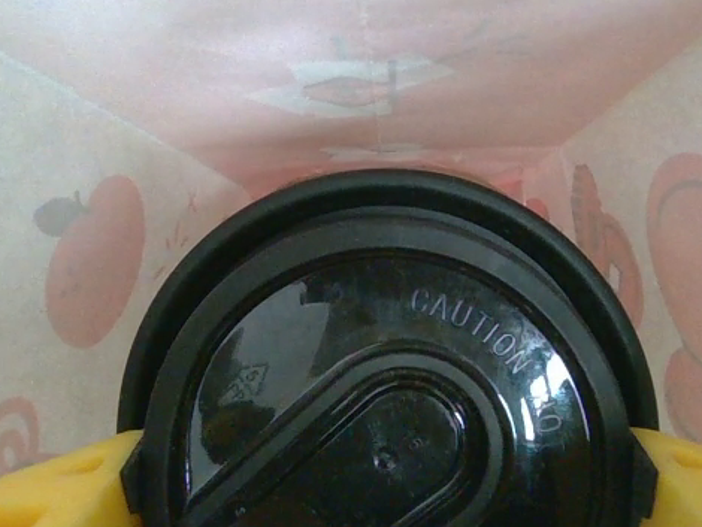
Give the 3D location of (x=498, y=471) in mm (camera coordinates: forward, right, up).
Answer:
(87, 22, -31)

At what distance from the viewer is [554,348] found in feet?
0.29

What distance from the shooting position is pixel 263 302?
0.09 m

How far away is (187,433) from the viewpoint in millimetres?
90

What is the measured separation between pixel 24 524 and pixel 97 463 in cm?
1.2

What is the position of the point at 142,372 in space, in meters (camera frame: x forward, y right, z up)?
(0.098, -0.034, -0.018)

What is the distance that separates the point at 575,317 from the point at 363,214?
1.43 inches

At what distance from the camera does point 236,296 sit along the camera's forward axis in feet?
0.30

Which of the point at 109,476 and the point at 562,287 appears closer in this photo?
the point at 109,476

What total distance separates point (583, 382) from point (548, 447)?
0.01m

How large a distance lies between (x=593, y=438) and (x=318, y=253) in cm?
5.0

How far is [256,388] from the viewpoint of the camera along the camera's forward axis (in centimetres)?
9.2

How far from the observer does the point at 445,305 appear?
9.1cm

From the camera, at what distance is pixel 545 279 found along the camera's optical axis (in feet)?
0.29

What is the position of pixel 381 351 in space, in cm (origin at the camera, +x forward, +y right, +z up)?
(8.9, 0.5, -1.3)

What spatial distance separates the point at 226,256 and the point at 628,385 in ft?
0.23

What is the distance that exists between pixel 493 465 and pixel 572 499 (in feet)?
0.04

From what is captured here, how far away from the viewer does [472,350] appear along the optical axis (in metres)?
0.09

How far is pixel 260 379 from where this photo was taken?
3.62 inches
